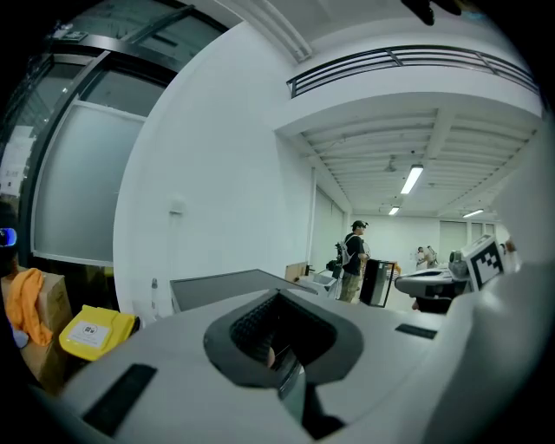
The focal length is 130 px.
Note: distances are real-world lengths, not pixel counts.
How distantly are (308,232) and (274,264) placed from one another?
933 mm

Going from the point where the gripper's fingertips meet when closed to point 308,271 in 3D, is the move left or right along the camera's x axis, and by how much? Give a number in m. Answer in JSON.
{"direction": "right", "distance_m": 0.507}

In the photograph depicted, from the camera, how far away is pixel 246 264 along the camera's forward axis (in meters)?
1.184

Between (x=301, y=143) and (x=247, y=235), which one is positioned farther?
(x=301, y=143)

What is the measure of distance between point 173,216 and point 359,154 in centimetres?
264.7

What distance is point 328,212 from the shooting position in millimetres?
3516

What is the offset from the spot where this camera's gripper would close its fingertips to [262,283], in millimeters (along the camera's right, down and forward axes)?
(-80, 276, 566)

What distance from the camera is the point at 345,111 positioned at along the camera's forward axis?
0.931m

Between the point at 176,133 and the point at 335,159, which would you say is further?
the point at 335,159

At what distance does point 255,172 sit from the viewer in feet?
4.006

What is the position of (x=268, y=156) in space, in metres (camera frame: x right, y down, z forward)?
(-0.077, -0.737, 1.348)

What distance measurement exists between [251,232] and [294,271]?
0.990 meters

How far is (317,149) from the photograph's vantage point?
6.553 feet

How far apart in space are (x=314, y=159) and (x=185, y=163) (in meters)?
2.012

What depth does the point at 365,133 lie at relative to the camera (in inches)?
53.83

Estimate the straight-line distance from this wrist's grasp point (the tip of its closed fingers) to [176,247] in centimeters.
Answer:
89.9

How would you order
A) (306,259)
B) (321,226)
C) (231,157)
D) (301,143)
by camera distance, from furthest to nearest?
(321,226) → (306,259) → (301,143) → (231,157)

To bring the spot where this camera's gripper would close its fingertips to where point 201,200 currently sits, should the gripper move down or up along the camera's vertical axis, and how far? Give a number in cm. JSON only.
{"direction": "up", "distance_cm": 21.2}

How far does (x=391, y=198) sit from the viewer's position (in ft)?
10.821

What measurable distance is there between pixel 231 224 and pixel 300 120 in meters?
1.279

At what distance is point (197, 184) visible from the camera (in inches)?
32.02

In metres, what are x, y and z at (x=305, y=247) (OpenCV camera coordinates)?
(0.505, 0.410, 2.128)

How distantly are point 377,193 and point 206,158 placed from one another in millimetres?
4349

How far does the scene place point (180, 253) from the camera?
74.4cm

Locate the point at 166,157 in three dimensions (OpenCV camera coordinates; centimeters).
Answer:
(-68.8, -41.8, 63.5)

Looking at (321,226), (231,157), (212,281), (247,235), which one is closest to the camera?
(212,281)
